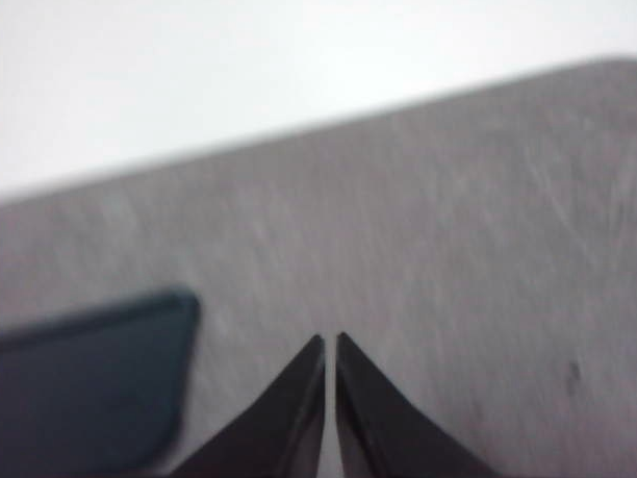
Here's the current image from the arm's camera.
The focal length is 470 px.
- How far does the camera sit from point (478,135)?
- about 0.576 m
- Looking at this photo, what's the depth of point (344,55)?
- about 0.673 m
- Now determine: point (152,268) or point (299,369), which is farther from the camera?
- point (152,268)
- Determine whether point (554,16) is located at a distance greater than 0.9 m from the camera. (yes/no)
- no
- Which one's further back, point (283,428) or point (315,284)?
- point (315,284)
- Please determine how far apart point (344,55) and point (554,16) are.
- about 0.302 m
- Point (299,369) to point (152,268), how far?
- about 0.391 m
